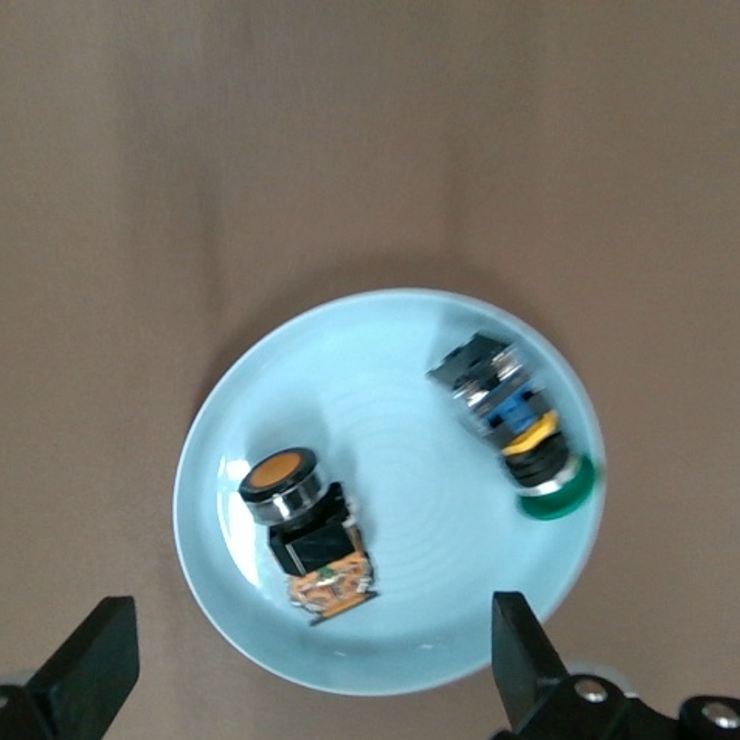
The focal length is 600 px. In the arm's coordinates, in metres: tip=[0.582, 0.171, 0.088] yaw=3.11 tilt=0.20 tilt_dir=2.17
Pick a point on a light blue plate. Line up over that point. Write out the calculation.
Light blue plate: pixel (335, 383)
Going straight down, the gripper lands at: (306, 491)
Error right in the picture ≈ 0.015 m
Error up in the picture ≈ 0.035 m
Picture right, in the arm's axes = (cos(yaw), sin(yaw)) = (cos(3.11), sin(3.11)) = (-1.000, 0.032)
Picture up, in the arm's axes = (-sin(yaw), cos(yaw)) = (-0.032, -1.000)
Move = error right × picture right + error up × picture up = 0.015 × (-1.000, 0.032) + 0.035 × (-0.032, -1.000) = (-0.016, -0.035) m
Target = tip + move = (0.582, 0.171) + (-0.016, -0.035) = (0.566, 0.136) m
Length of the move = √((-0.016)² + (-0.035)²) = 0.038 m
Lined up to begin with (within 0.02 m)? 0.038 ≥ 0.02, so no
